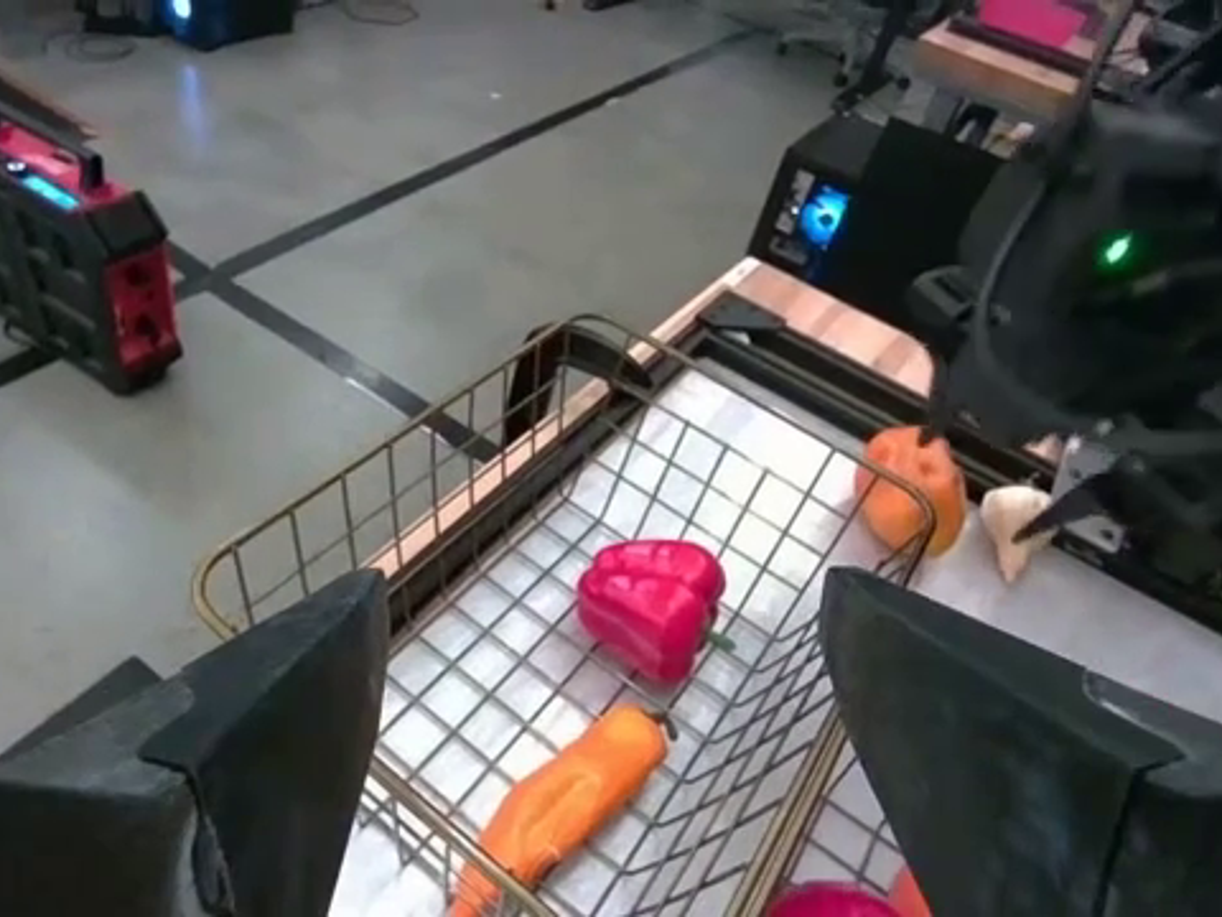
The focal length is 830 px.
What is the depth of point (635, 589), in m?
0.432
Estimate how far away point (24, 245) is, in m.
1.560
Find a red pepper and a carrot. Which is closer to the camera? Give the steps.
Red pepper: at (655, 607), depth: about 42.1 cm
Carrot: at (574, 783), depth: about 35.9 cm
Depths: 35.9 < 42.1
Closer to the camera: carrot
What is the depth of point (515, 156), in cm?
278.3
